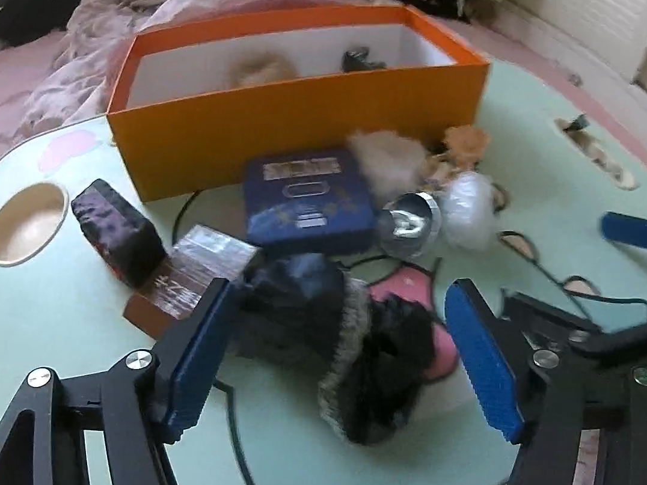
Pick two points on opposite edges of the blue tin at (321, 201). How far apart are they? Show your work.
Real span: about 6.7 cm
Opposite edges: (244, 207), (375, 197)
Span in pixels = sqrt((375 - 244)^2 + (207 - 197)^2) = 131 px
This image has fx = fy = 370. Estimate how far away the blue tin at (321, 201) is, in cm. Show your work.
Distance = focal length * real span / span in pixels = 370 * 6.7 / 131 = 18.9 cm
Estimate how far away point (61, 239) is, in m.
0.182
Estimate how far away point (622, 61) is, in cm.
69.1
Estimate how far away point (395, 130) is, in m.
0.228
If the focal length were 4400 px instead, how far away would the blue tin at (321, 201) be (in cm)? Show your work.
Distance = focal length * real span / span in pixels = 4400 * 6.7 / 131 = 225.0 cm
